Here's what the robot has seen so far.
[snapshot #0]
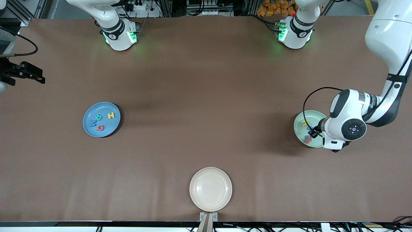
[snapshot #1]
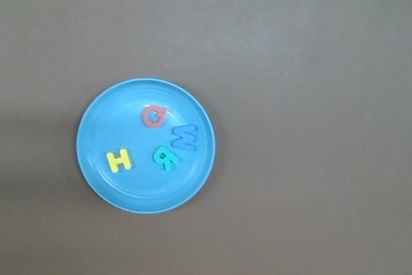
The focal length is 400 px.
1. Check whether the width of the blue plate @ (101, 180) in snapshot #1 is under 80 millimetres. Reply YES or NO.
NO
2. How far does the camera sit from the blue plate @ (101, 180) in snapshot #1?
589 millimetres
